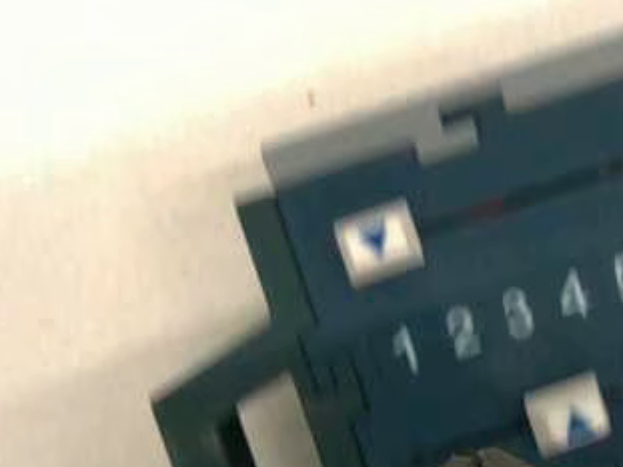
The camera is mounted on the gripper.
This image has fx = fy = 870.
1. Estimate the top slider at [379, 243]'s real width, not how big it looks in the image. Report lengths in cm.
2.0
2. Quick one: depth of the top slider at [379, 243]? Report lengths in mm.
222
